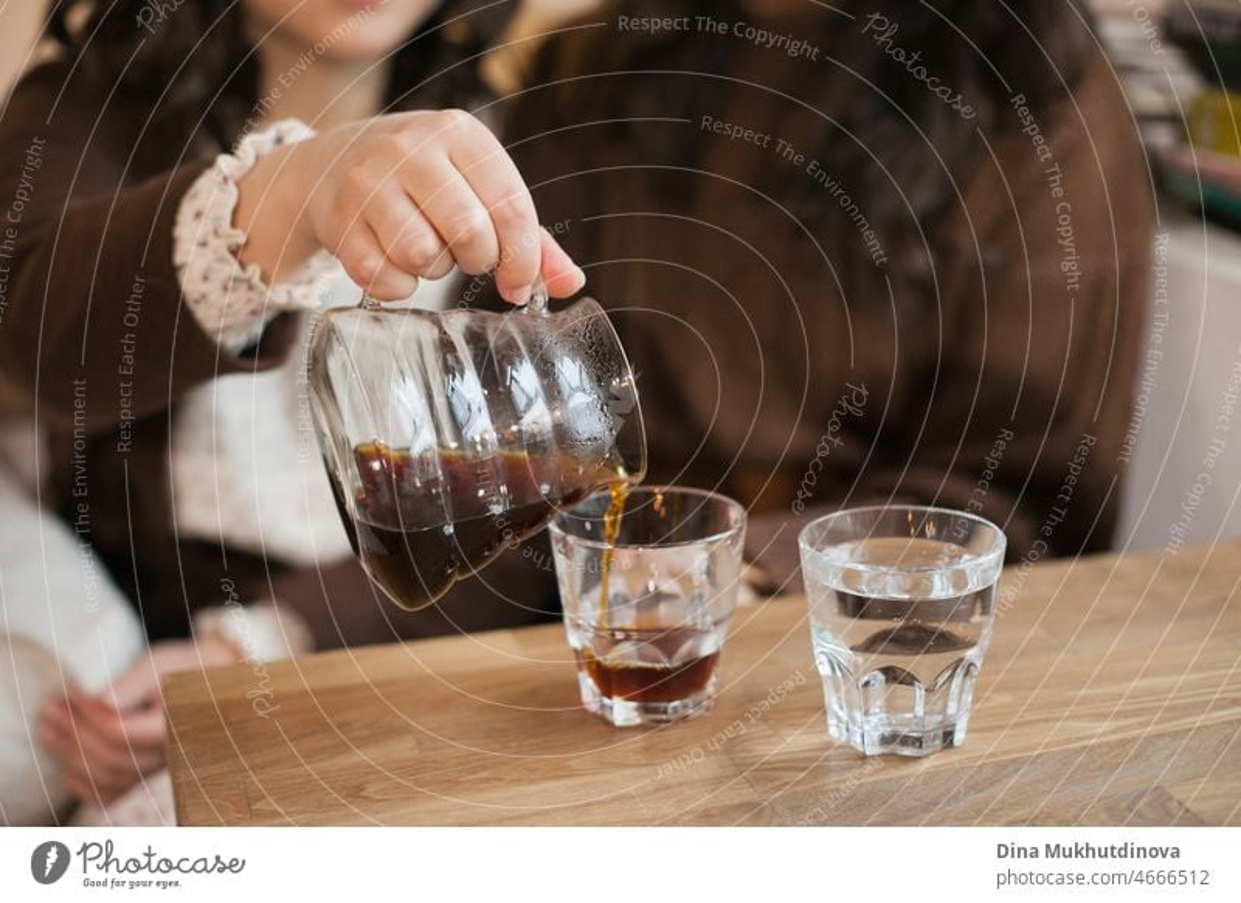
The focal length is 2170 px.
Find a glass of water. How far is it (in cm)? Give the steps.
Pixel: (900, 621)
Opposite edges: (897, 754), (903, 506)
Apparent size = sqrt((903 - 897)^2 + (754 - 506)^2) = 248 px
Actual size ≈ 9.3 cm
Depth = focal length * actual size / apparent size = 2170 * 9.3 / 248 = 81.4 cm
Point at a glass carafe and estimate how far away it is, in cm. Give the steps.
Pixel: (467, 432)
Opposite edges: (328, 472), (632, 379)
Apparent size = sqrt((632 - 328)^2 + (472 - 379)^2) = 318 px
Actual size ≈ 11.8 cm
Depth = focal length * actual size / apparent size = 2170 * 11.8 / 318 = 80.5 cm
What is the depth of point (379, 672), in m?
0.893
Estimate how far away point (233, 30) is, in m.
1.201
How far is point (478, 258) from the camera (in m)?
0.821
